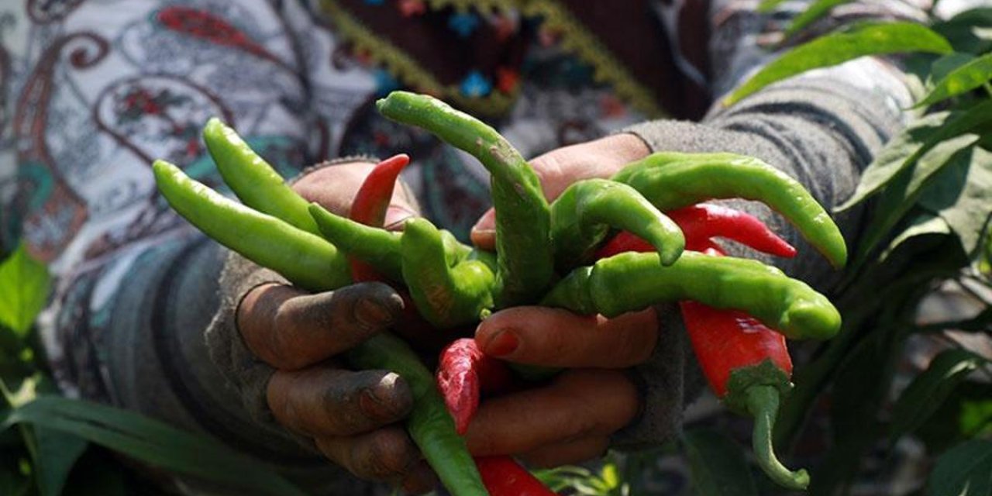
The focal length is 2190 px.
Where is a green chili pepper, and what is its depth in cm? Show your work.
Pixel: (702, 287)
Edges: (559, 282), (839, 315)
Apparent size = √((839 − 559)² + (315 − 282)²) = 282 px
True size ≈ 11.1 cm
Depth = focal length × true size ÷ apparent size = 2190 × 11.1 ÷ 282 = 86.2 cm
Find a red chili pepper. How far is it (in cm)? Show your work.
Pixel: (733, 332)
Edges: (694, 205), (789, 487)
Apparent size = √((789 − 694)² + (487 − 205)²) = 298 px
True size ≈ 11.6 cm
Depth = focal length × true size ÷ apparent size = 2190 × 11.6 ÷ 298 = 85.2 cm
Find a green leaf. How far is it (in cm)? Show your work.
Pixel: (844, 53)
Edges: (723, 100), (939, 35)
Apparent size = √((939 − 723)² + (100 − 35)²) = 226 px
True size ≈ 11.2 cm
Depth = focal length × true size ÷ apparent size = 2190 × 11.2 ÷ 226 = 108.5 cm
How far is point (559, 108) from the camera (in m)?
1.452
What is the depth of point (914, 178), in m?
1.032
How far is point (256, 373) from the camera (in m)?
0.986
